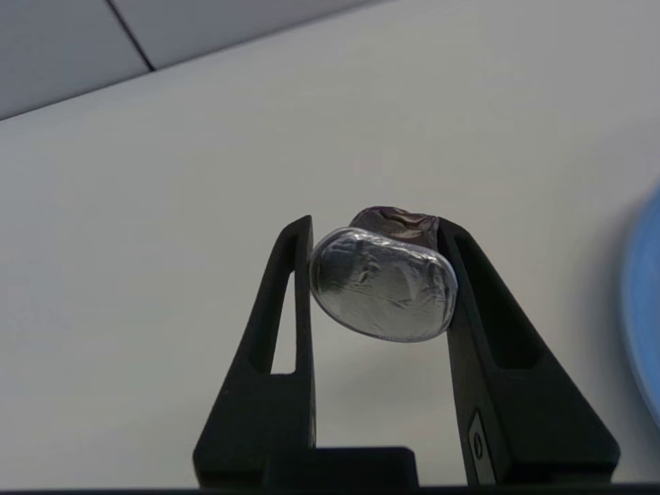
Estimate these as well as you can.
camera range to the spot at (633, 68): 26.6 centimeters
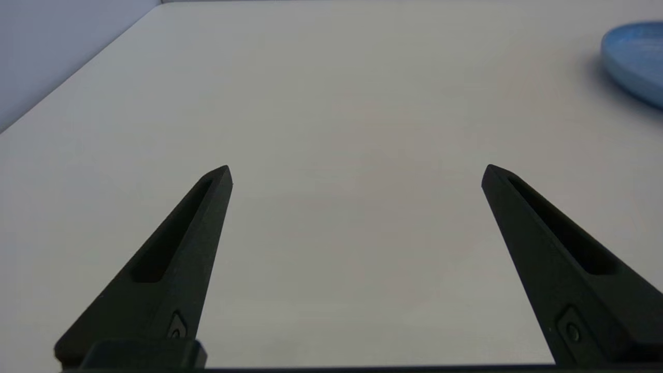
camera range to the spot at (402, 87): 34.8 centimeters
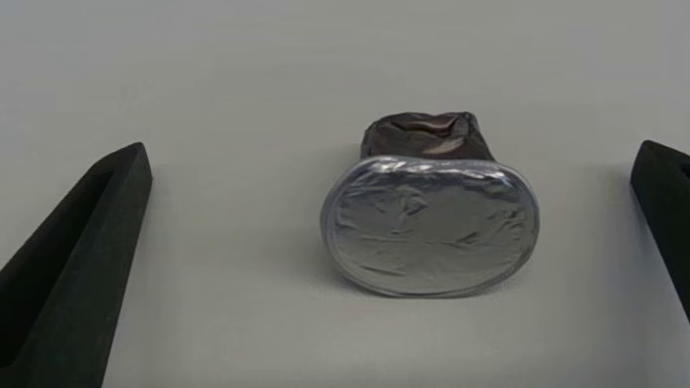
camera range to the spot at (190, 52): 14.8 centimeters
